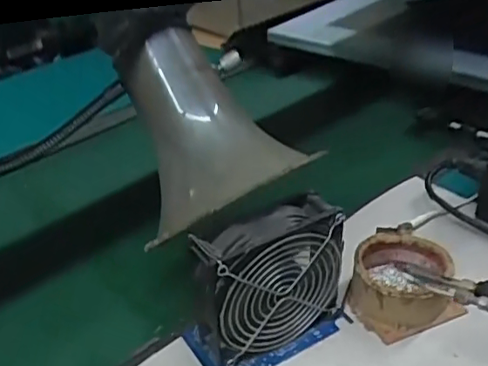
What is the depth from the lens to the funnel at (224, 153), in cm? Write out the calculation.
Edge pixels: (145, 250), (325, 151)
Physical size across the line of sight ≈ 17.6 cm
Apparent size = √((325 − 145)² + (250 − 151)²) = 205 px
Focal length ≈ 560 px
Depth = focal length × physical size / apparent size = 560 × 17.6 / 205 = 48.1 cm
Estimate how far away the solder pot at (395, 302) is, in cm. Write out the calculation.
Edge pixels: (350, 308), (465, 309)
Physical size across the line of sight ≈ 10.5 cm
Apparent size = √((465 − 350)² + (309 − 308)²) = 115 px
Depth = focal length × physical size / apparent size = 560 × 10.5 / 115 = 51.1 cm
